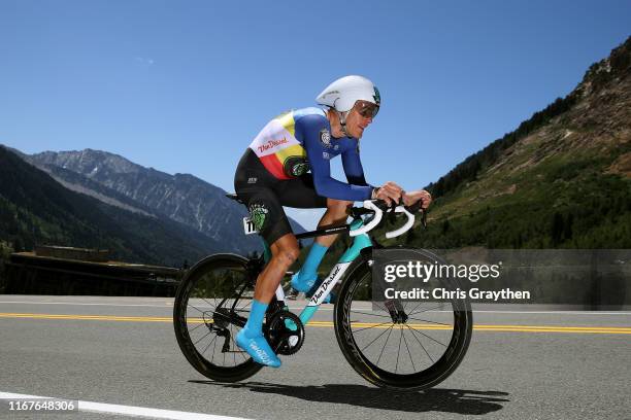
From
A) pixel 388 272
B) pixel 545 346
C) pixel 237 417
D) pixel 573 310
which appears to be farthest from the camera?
pixel 573 310

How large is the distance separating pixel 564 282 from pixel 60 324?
944 centimetres

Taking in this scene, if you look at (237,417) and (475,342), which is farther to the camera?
(475,342)

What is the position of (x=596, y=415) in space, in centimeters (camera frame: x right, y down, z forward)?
(157, 115, 390)

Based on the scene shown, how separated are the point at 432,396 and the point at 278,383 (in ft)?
3.76

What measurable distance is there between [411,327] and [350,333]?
963mm

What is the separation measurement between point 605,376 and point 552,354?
1.11 m

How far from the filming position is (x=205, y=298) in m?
5.35

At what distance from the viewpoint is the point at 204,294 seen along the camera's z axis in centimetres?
539

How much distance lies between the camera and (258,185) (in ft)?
16.4

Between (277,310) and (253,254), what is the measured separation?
615mm

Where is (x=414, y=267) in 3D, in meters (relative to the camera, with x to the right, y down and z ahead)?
(0.65, 0.38, 4.58)

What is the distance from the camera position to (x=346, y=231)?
490 cm

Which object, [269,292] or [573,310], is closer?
[269,292]

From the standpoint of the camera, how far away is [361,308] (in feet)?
14.8

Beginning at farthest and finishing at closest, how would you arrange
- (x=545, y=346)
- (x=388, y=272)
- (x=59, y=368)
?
1. (x=545, y=346)
2. (x=59, y=368)
3. (x=388, y=272)

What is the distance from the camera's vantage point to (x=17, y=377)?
17.2ft

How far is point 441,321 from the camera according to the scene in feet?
15.3

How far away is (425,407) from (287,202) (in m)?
1.80

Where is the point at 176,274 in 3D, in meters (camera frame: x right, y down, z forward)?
(-3.94, 1.83, 19.81)

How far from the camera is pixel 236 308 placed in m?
5.42

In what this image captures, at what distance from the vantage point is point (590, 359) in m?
5.91

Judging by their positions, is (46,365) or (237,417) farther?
(46,365)
